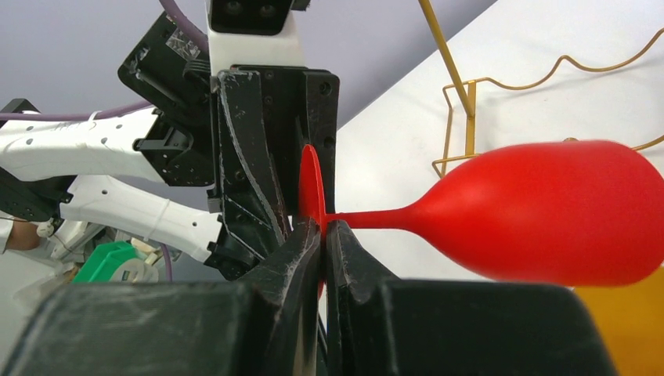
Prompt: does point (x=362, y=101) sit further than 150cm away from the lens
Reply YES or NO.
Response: NO

